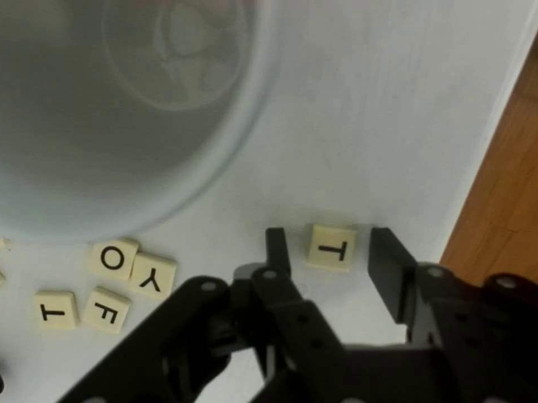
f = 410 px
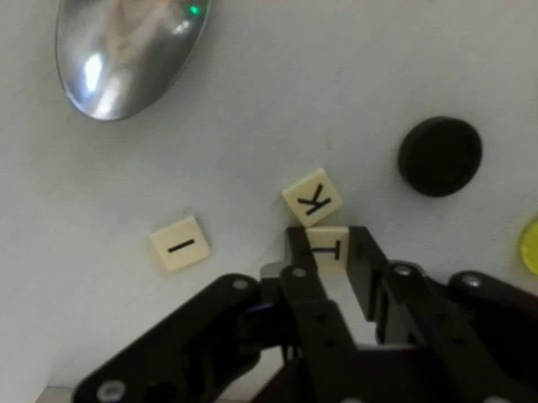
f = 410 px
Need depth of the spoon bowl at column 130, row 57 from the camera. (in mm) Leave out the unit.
117
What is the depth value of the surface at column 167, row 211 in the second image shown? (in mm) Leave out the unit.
159
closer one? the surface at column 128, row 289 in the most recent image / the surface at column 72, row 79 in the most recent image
surface at column 72, row 79 in the most recent image
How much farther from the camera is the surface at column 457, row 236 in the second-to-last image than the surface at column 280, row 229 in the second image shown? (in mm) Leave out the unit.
655
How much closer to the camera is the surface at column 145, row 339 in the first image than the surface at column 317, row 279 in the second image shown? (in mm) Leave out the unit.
30
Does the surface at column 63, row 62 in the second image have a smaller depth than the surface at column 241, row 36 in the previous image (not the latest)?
yes
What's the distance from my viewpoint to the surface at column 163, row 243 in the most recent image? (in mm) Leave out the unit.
162
